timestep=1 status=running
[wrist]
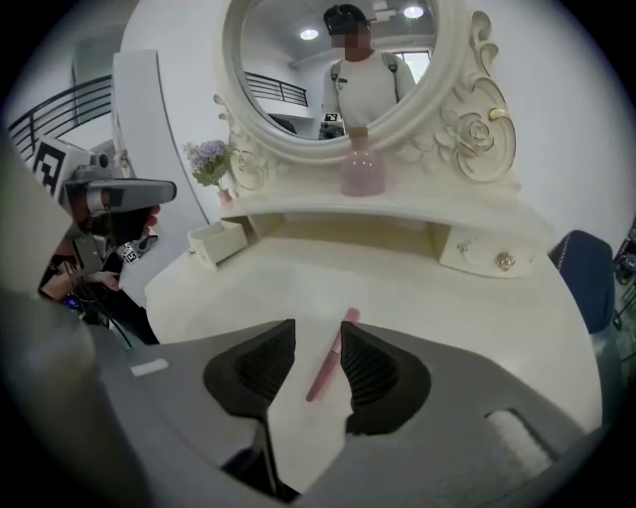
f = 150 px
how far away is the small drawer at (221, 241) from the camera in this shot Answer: 29.6 cm
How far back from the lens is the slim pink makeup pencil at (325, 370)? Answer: 12.5 cm
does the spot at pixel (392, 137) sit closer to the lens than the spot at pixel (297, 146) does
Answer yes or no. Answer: Yes
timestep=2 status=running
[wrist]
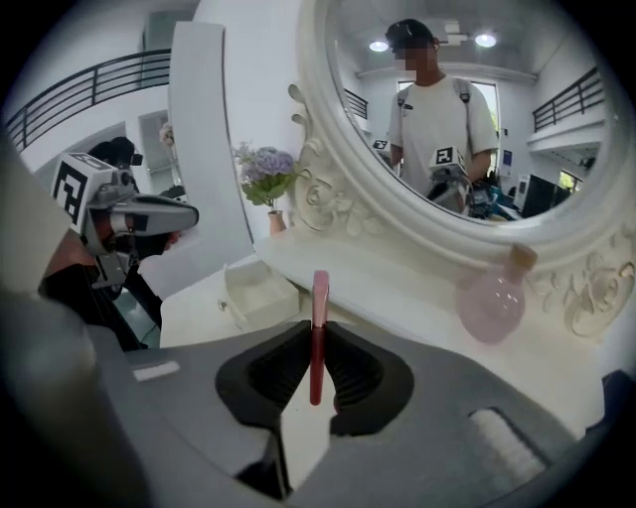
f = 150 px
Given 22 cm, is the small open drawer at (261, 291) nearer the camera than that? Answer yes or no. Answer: No
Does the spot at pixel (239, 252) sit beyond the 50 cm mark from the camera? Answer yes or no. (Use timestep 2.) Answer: Yes
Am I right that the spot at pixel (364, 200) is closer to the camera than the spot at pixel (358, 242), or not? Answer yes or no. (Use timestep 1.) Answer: Yes
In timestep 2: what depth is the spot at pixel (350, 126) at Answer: 19.7 cm
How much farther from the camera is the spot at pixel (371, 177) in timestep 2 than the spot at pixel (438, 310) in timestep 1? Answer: 5.1 cm
